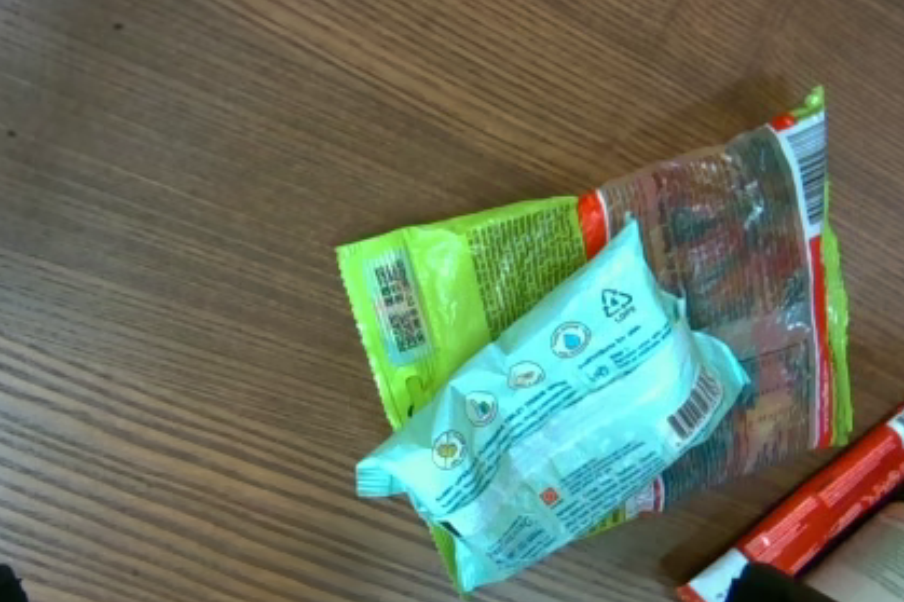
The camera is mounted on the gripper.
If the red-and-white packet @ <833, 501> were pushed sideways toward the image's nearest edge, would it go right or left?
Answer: right
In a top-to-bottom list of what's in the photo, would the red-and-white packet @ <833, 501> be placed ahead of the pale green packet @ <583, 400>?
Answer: no
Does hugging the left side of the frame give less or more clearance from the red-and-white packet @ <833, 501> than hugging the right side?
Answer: more
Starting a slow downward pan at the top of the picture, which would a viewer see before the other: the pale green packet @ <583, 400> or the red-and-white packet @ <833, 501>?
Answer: the pale green packet
